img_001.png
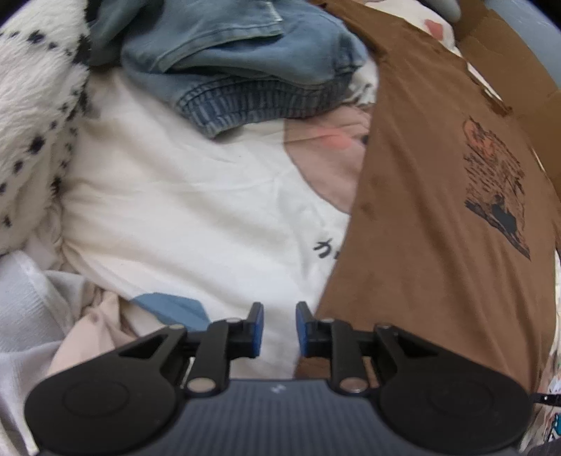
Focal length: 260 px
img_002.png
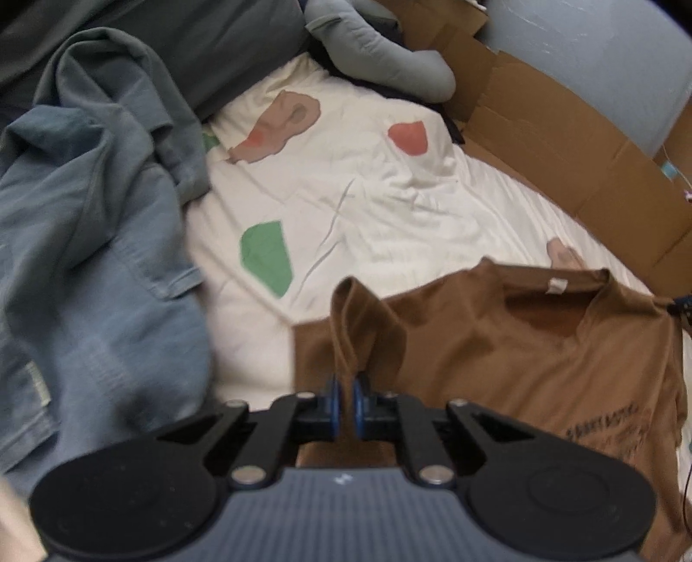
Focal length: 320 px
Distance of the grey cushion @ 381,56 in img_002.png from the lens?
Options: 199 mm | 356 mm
356 mm

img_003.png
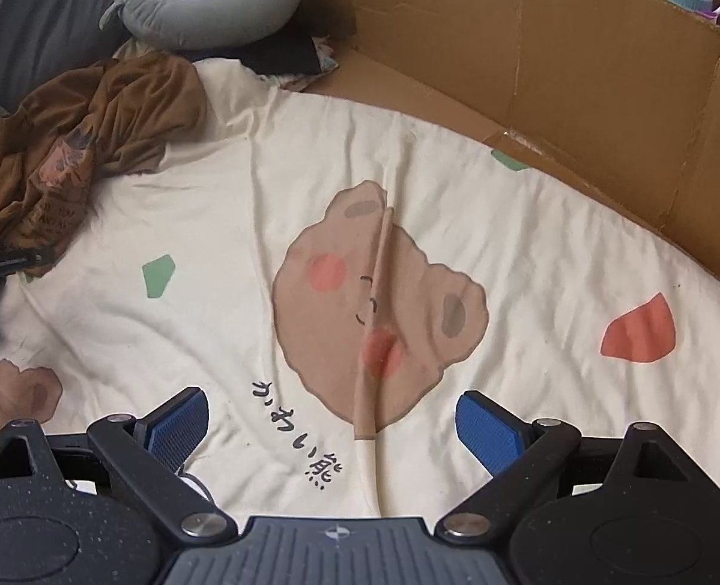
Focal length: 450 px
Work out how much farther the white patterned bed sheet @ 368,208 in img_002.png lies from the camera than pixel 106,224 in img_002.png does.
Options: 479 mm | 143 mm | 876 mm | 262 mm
143 mm

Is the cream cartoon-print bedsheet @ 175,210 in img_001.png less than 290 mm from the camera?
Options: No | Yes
Yes

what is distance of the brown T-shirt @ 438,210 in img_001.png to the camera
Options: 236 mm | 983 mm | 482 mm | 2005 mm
236 mm

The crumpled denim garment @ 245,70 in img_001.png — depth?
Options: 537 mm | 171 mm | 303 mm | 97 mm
171 mm

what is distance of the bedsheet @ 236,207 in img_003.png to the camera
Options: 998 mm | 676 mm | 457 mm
457 mm

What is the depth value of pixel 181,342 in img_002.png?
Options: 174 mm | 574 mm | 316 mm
174 mm

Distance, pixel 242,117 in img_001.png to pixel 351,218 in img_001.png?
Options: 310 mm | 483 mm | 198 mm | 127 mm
127 mm

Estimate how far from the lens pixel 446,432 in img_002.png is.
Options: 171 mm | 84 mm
84 mm

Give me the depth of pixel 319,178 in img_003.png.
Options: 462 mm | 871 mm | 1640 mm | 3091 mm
462 mm

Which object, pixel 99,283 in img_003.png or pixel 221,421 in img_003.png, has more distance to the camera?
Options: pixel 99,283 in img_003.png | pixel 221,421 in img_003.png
pixel 99,283 in img_003.png

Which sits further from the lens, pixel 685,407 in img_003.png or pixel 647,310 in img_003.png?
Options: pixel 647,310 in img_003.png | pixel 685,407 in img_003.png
pixel 647,310 in img_003.png

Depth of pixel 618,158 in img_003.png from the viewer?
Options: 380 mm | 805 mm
380 mm

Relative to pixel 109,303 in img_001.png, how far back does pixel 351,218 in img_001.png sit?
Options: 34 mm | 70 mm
70 mm

